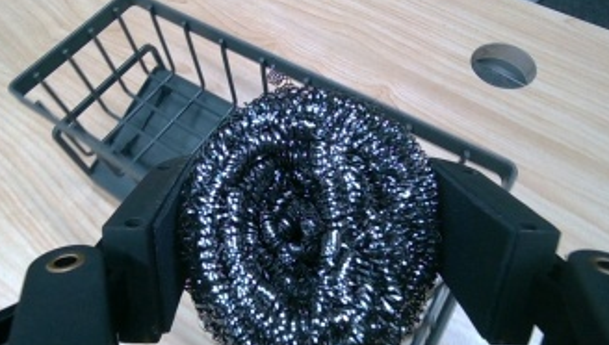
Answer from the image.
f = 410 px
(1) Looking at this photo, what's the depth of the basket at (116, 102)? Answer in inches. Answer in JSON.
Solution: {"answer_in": 12.7}
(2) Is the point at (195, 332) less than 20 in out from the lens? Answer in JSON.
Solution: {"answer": true}
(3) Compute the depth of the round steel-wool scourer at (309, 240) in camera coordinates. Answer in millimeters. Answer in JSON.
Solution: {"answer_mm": 84}
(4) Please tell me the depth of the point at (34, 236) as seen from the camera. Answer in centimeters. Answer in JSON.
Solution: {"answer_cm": 26.5}
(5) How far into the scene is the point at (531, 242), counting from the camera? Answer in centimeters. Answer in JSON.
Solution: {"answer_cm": 7.0}
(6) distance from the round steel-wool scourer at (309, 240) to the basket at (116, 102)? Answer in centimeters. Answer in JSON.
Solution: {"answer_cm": 29.4}
